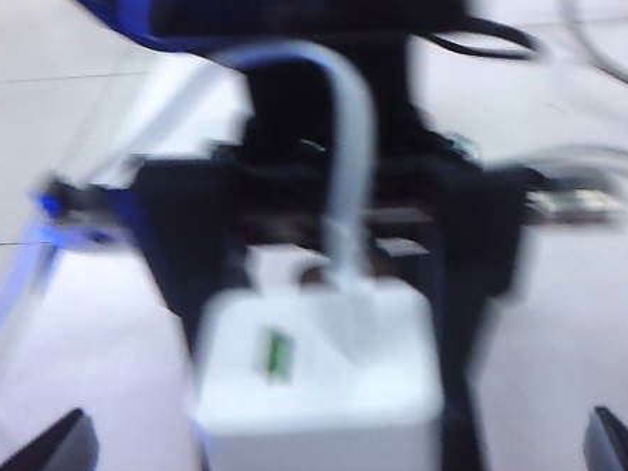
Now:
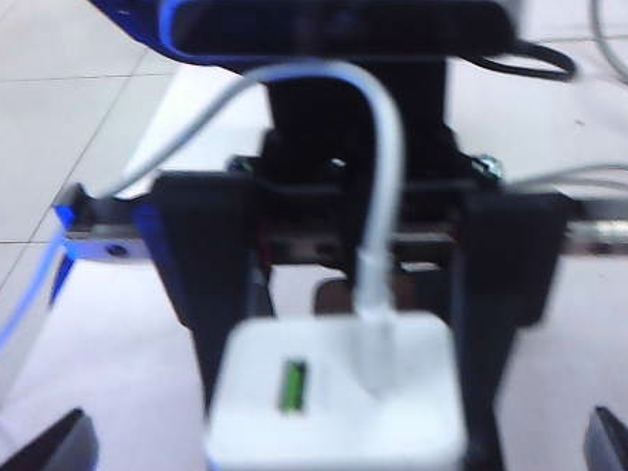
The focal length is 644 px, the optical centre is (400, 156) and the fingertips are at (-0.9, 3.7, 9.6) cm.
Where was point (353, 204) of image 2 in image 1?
[321, 177]
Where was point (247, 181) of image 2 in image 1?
[224, 164]
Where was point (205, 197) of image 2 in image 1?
[182, 180]
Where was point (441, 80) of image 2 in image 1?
[402, 58]
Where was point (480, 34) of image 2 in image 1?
[435, 11]
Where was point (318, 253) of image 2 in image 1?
[295, 232]
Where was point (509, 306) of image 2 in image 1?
[479, 276]
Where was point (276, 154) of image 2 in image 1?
[254, 140]
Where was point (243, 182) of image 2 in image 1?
[220, 165]
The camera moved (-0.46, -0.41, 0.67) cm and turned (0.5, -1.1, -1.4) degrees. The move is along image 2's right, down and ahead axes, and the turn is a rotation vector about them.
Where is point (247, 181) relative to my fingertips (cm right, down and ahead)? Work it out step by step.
In image 1: (224, 164)
Lens distortion: small
With the camera's turn undone = (224, 164) rotated by (-0.5, 1.1, 1.4) degrees = (237, 165)
Shift in y = 165 - 181 = -16 px
Pixels from centre = 165 - 156 = 9 px
Depth = (focal length * move down - pixels from centre * move ahead) / shift = (644 * (-0.41) - 9 * 0.67) / (-16) = (-264.04 - 6.03) / (-16) = -270.07 / (-16) = 16.9 cm
Right of the camera = (x - centre x) * depth / focal length = (247 - 400) * 16.9 / 644 = -4.0 cm
Down from the camera = (y - centre y) * depth / focal length = (181 - 156) * 16.9 / 644 = 0.7 cm
From the fingertips = (right, down, depth) - fingertips = (-4.0, 0.7, 16.9) - (-0.9, 3.7, 9.6) = (-3.1, -3.0, 7.3) cm
Would the fingertips close on that exact spot? no
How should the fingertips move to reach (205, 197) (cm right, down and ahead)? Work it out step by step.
In image 1: (182, 180)
Lens distortion: small
With the camera's turn undone = (182, 180) rotated by (-0.5, 1.1, 1.4) degrees = (195, 180)
Shift in y = 180 - 197 = -17 px
Pixels from centre = 180 - 156 = 24 px
Depth = (focal length * move down - pixels from centre * move ahead) / shift = (644 * (-0.41) - 24 * 0.67) / (-17) = (-264.04 - 16.08) / (-17) = -280.12 / (-17) = 16.5 cm
Right of the camera = (x - centre x) * depth / focal length = (205 - 400) * 16.5 / 644 = -5.0 cm
Down from the camera = (y - centre y) * depth / focal length = (197 - 156) * 16.5 / 644 = 1.1 cm
From the fingertips = (right, down, depth) - fingertips = (-5.0, 1.1, 16.5) - (-0.9, 3.7, 9.6) = (-4.1, -2.6, 6.9) cm
Would the fingertips close on that exact spot? no
